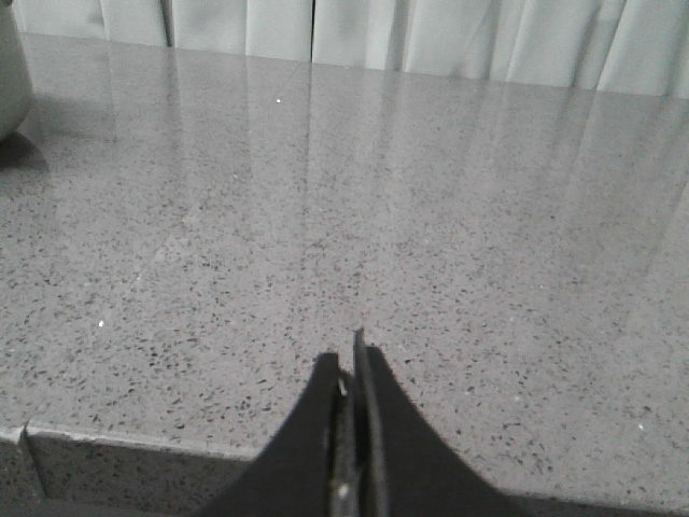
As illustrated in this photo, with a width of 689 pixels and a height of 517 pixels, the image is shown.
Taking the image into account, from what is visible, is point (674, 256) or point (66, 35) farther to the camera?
point (66, 35)

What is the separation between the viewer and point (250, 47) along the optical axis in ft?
2.428

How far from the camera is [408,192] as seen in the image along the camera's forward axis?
1.264 feet

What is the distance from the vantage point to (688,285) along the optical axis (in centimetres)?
30.3

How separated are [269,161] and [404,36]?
1.323ft

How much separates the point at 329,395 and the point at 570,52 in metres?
0.741

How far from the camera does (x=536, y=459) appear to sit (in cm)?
19.2

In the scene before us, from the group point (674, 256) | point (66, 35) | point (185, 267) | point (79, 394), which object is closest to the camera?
point (79, 394)

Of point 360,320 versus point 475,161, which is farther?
point 475,161

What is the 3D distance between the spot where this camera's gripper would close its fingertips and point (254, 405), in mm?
98

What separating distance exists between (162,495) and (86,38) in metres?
0.730

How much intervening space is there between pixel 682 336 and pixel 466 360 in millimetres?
116

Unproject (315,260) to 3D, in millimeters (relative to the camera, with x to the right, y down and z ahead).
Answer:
(-14, 8, 296)

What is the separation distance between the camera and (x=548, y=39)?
701 mm

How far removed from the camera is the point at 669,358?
0.247m

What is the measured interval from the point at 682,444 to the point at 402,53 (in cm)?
63.6

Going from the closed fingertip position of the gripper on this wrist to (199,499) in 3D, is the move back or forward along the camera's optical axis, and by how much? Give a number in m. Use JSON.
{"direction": "forward", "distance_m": 0.077}

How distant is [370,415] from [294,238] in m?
0.234

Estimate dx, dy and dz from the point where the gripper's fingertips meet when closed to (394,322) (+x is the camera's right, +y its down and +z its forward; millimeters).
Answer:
(22, 5, 136)

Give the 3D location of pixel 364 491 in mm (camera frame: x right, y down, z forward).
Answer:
(4, 42, 91)

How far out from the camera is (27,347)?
22.1 cm

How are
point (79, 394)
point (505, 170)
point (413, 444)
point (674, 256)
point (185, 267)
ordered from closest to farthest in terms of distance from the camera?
point (413, 444), point (79, 394), point (185, 267), point (674, 256), point (505, 170)

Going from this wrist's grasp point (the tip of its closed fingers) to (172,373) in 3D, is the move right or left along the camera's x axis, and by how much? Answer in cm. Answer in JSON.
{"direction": "left", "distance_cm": 7.1}

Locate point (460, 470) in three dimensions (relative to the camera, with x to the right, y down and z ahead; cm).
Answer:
(1.6, 3.0, 7.1)

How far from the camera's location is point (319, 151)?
1.451ft

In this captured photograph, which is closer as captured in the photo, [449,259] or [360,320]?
[360,320]

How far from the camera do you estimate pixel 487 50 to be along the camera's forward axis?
71.4 centimetres
